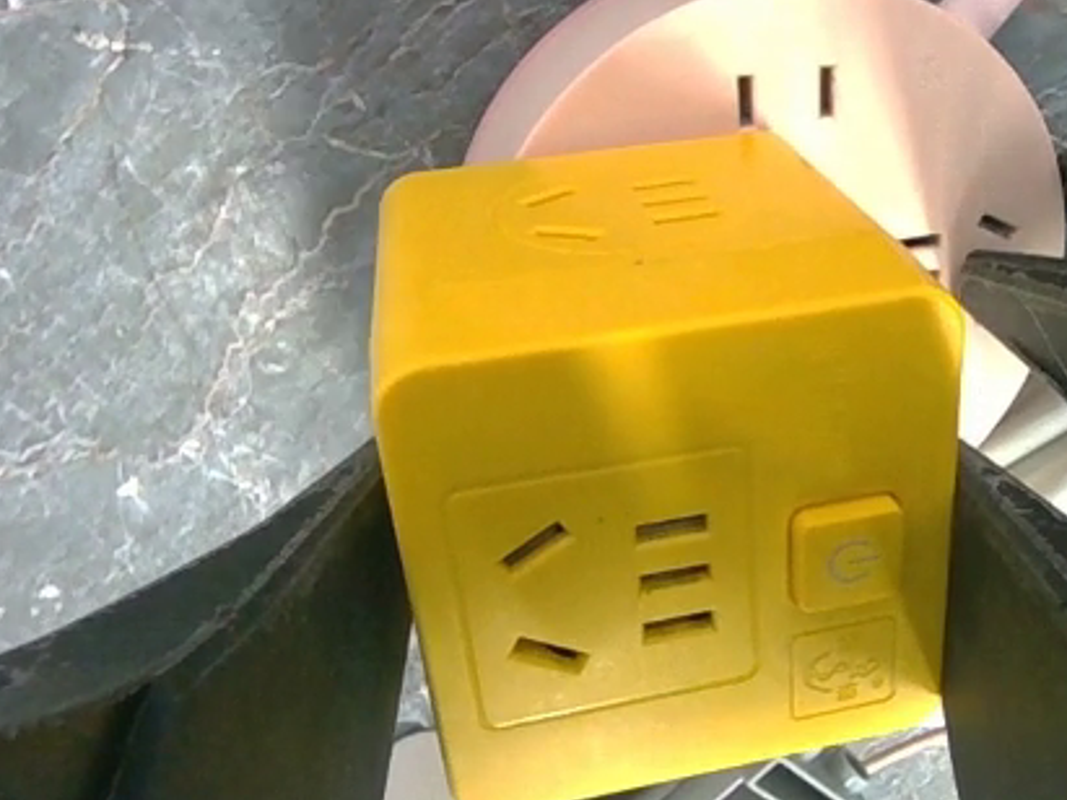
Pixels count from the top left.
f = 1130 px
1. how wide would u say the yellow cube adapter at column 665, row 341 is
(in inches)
Around 2.3 inches.
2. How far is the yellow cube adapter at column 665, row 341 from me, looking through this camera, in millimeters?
Around 107 millimeters.
